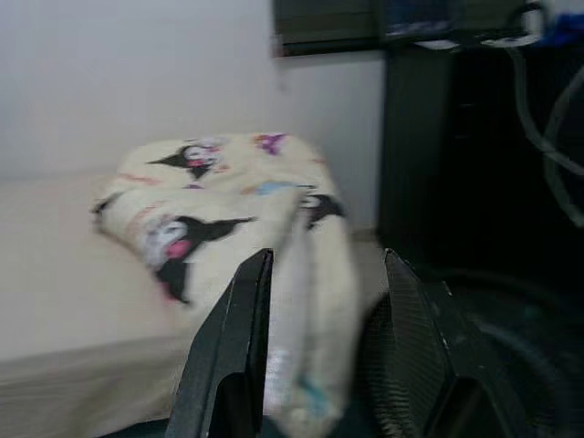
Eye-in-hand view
what's the real distance point (341, 222) to point (394, 415)
(in mm) 398
Work out whether point (394, 415) or point (227, 223) is the more distant one. point (227, 223)
Is point (311, 411) in excess of 230 mm from the lens? Return a boolean. true
Need depth of point (341, 222) from the camera. (in mm) 831
